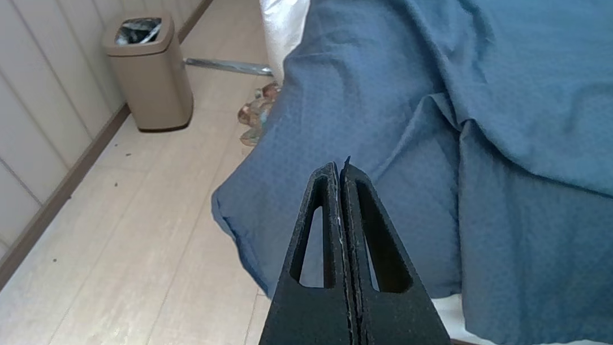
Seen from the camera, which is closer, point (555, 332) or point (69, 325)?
point (555, 332)

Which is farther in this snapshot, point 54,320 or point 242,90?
point 242,90

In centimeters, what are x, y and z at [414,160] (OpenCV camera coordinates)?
(8.1, -0.8, 27.9)

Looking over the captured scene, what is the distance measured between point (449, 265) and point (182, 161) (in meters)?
1.032

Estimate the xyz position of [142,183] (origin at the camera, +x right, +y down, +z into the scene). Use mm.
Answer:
(-509, 35, 1136)

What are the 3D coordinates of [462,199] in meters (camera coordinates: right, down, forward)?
(0.120, 0.021, 0.282)

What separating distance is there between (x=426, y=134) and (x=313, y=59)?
0.485 feet

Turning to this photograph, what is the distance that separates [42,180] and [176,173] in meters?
0.360

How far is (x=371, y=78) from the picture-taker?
335mm

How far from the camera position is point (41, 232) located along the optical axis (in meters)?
1.036

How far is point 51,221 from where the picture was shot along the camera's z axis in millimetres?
1060

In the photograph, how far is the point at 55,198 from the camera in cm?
106.8

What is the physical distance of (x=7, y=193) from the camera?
930mm

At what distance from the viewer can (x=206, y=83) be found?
1.401 m

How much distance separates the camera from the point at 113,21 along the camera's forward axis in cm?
116.6

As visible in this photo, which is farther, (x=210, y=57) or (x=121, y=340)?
(x=210, y=57)

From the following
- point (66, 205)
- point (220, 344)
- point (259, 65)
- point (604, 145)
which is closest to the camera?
point (604, 145)

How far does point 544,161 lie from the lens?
0.280 meters

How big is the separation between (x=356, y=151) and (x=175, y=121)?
110.5 cm

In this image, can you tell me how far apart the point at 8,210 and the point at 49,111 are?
0.285 m

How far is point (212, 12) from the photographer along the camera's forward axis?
1.732 m

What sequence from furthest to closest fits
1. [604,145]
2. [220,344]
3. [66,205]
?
1. [66,205]
2. [220,344]
3. [604,145]

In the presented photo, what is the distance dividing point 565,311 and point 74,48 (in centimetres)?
125.4
